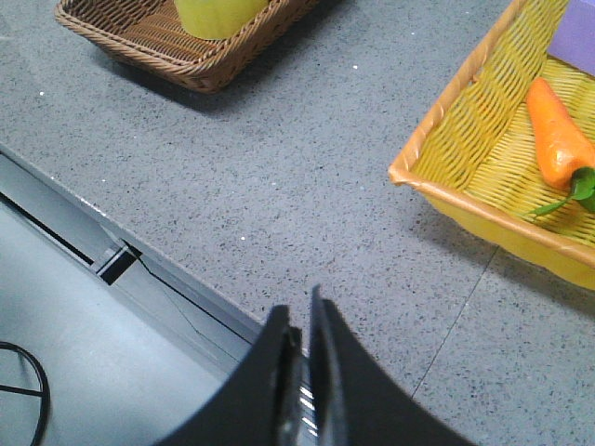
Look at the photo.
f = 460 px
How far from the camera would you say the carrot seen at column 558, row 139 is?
About 34.6cm.
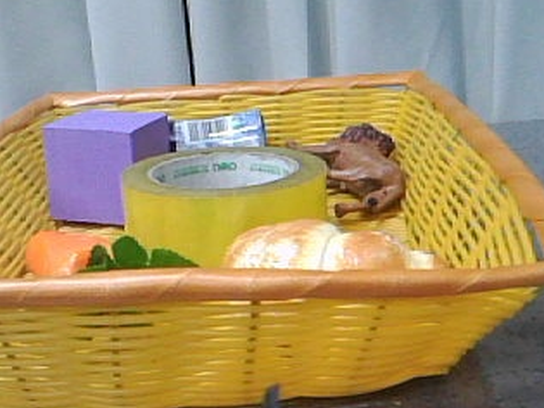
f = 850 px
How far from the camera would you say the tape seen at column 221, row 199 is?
About 40.6cm.
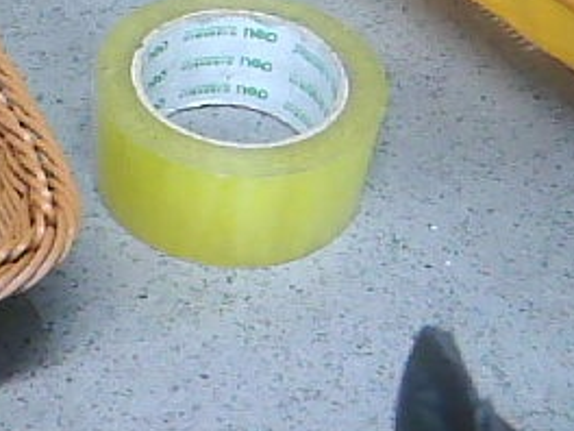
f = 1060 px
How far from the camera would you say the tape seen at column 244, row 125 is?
About 45.2cm.
